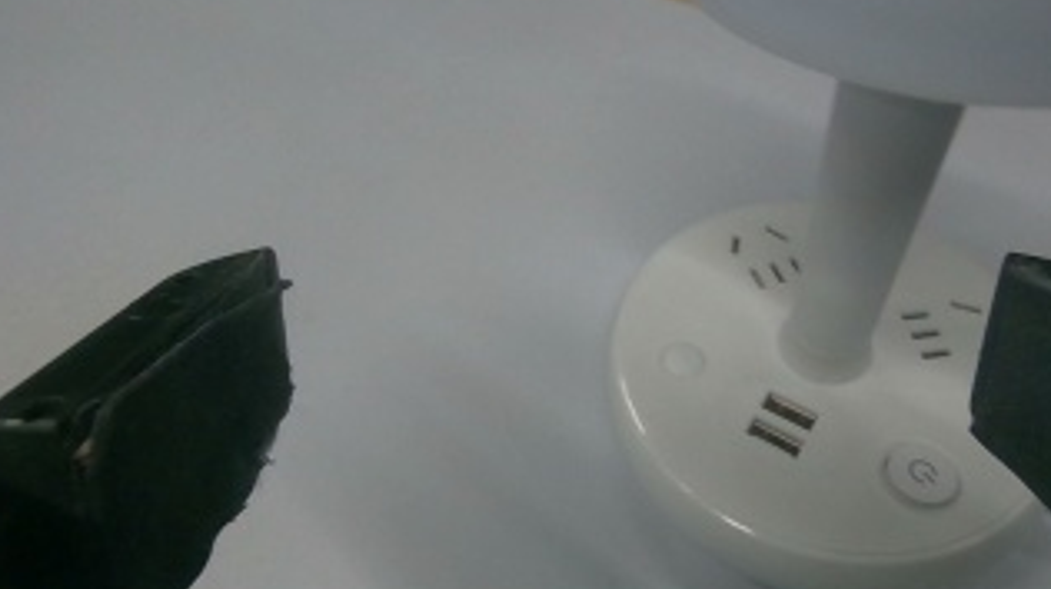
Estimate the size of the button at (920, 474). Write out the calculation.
Actual size ≈ 1.6 cm
Endpoints: (886, 474), (956, 474)
Apparent size = 956 − 886 = 70 px
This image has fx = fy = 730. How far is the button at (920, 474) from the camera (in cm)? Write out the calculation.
Depth = focal length × actual size ÷ apparent size = 730 × 1.6 ÷ 70 = 16.7 cm
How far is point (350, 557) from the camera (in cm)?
20.0
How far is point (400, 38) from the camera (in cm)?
38.2
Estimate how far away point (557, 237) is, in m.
0.275
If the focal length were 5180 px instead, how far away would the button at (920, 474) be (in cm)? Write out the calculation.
Depth = focal length × actual size ÷ apparent size = 5180 × 1.6 ÷ 70 = 118.4 cm
